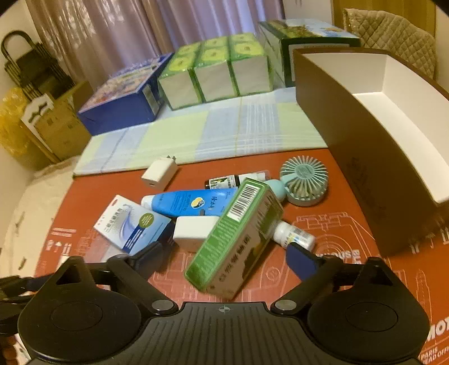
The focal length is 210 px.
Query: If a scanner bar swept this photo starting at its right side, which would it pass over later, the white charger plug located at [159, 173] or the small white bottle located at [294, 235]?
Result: the white charger plug
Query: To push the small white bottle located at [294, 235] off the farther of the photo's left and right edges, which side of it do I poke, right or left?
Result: right
